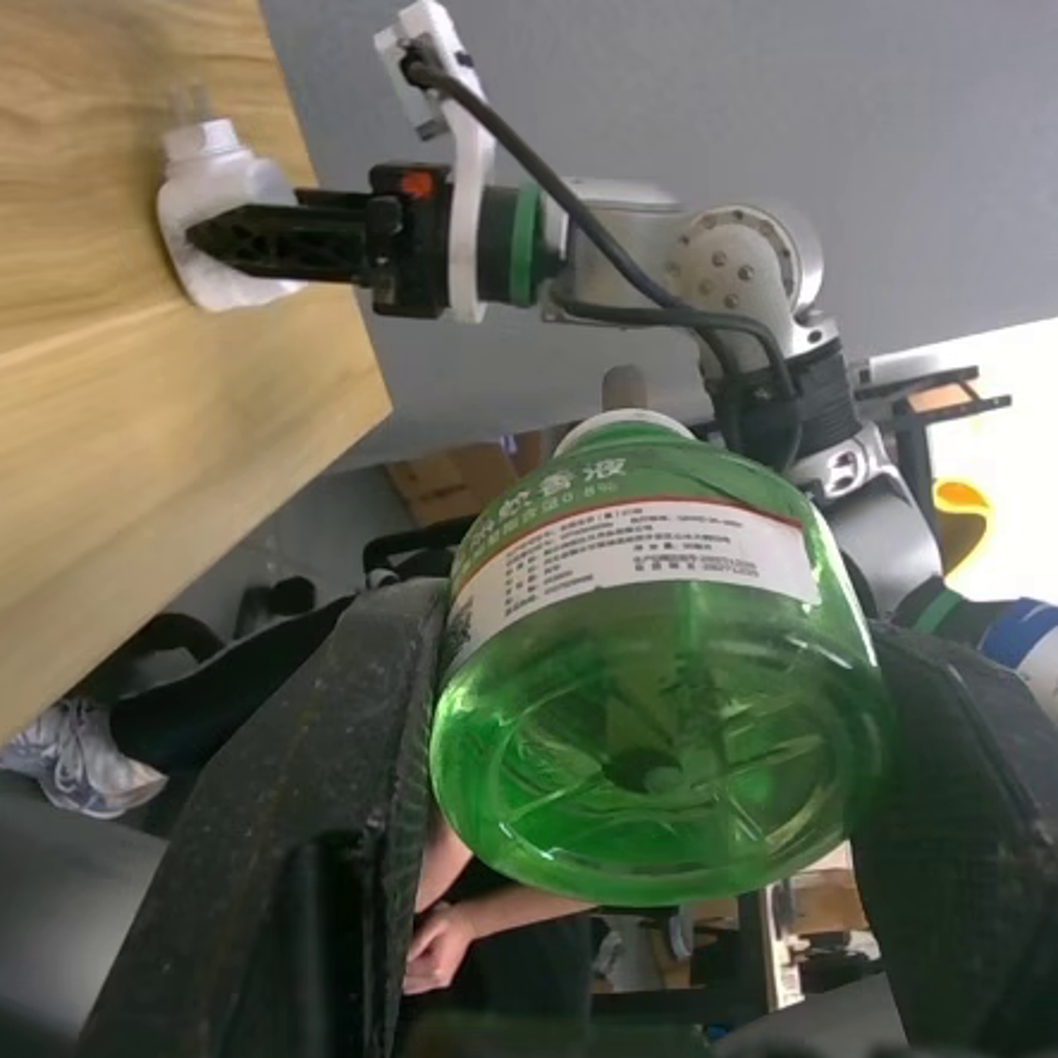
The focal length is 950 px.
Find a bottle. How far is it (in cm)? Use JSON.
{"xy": [662, 715], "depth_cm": 7.8}
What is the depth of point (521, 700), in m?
0.08
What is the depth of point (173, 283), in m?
0.42
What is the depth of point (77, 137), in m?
0.38
